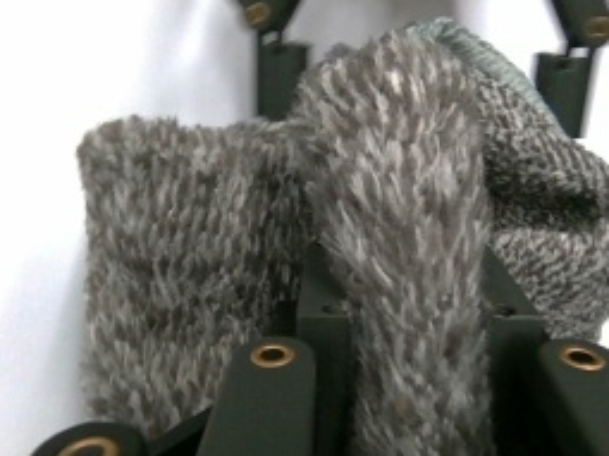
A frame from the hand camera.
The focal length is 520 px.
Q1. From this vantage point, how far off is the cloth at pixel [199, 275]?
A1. The depth is 9.8 centimetres.

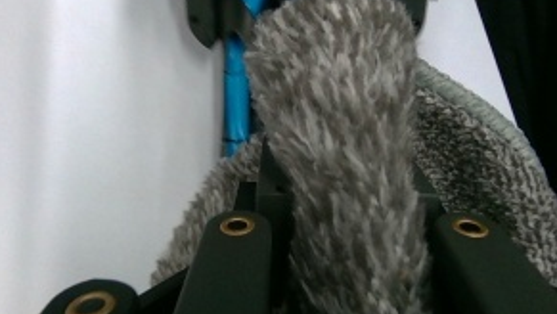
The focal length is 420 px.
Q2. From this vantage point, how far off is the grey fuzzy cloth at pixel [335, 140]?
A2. The depth is 7.6 centimetres.

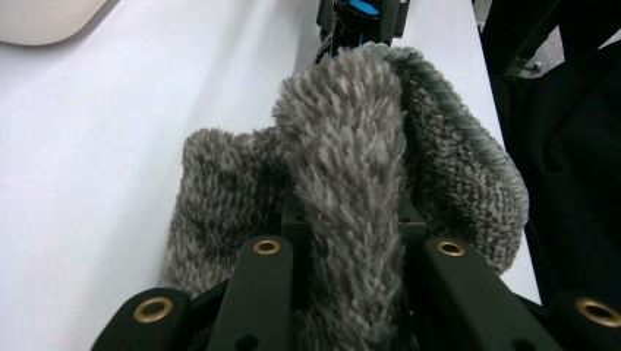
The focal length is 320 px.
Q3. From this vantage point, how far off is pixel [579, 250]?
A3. The depth is 23.1 centimetres.

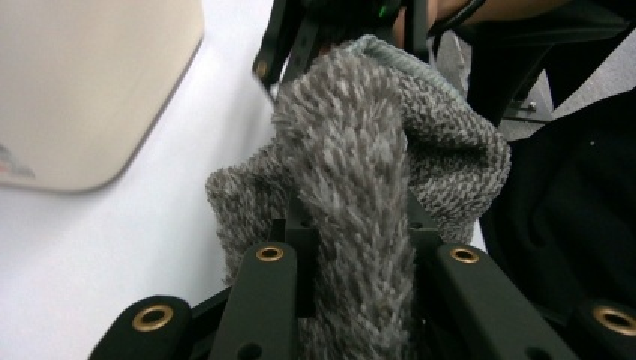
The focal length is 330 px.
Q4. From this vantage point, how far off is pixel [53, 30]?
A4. The depth is 16.5 centimetres.

